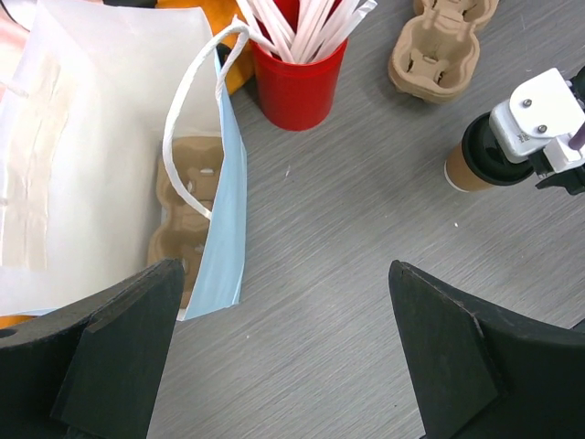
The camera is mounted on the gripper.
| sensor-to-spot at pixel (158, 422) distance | 0.438 meters |
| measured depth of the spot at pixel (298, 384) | 0.448 meters |
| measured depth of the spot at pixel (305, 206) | 0.489 meters |
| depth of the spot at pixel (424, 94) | 0.463 meters |
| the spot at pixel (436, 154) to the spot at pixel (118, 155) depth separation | 0.144 meters |
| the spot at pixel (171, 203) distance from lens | 0.439 meters |
